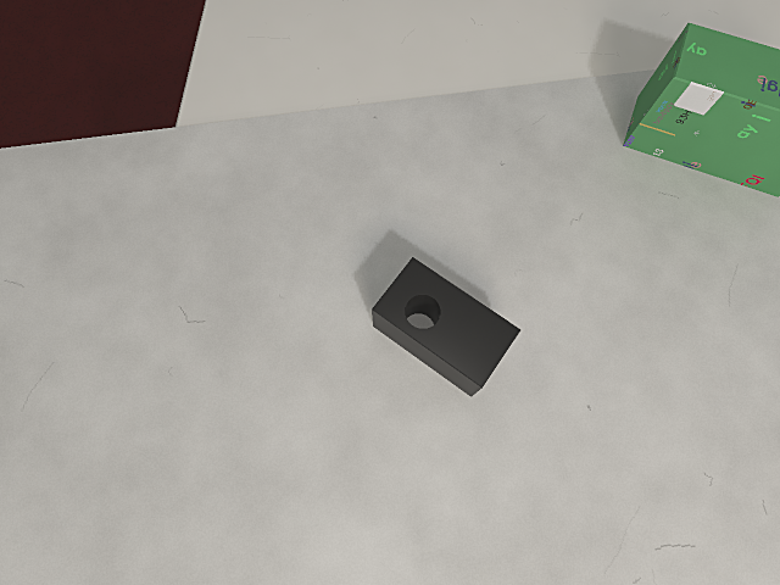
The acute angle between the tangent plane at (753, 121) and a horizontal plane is 90°.
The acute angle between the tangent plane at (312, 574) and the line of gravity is 90°.
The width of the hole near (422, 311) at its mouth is 0.017 meters.
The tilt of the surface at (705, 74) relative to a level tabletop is 0°.
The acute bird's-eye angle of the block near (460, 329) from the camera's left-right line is 36°.
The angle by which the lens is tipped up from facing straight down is 19°.
